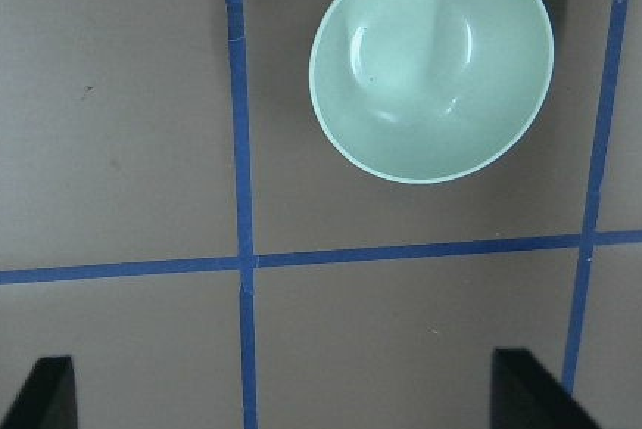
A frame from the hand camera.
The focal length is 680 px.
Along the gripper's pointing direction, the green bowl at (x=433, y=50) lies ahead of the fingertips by 26.8 centimeters.
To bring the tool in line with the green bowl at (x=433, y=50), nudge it right.
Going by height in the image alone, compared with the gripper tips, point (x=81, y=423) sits lower.
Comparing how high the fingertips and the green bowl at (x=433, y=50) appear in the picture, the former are lower.
